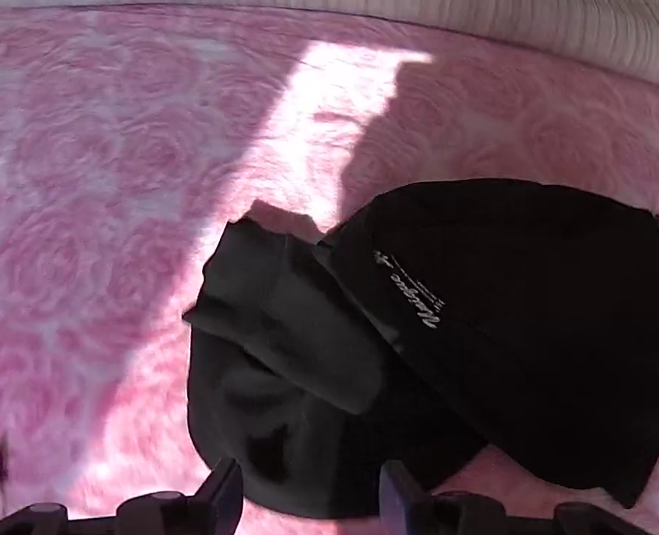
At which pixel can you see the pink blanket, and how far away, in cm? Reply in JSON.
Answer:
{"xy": [29, 236], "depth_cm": 45.1}

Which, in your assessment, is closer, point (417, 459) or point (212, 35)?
point (417, 459)

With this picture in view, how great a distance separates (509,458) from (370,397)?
122mm

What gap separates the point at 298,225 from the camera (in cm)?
49.7

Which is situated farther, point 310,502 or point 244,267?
point 244,267

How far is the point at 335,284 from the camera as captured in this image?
41.9 cm

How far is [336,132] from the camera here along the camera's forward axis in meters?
0.570

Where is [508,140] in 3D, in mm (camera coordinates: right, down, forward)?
(204, -150, 608)

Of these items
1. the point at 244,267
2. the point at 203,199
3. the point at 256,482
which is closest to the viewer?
the point at 256,482

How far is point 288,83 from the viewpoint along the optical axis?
23.93 inches

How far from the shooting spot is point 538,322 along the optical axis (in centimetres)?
41.5

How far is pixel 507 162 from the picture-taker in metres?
0.588

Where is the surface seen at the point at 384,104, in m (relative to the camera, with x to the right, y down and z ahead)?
(0.062, -0.184, 0.607)

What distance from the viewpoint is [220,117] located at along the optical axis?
0.566m

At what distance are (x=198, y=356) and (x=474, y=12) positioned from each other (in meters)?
0.587

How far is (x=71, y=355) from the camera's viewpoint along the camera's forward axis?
0.390 meters

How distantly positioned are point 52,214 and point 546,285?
43.7 centimetres

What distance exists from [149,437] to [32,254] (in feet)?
0.678
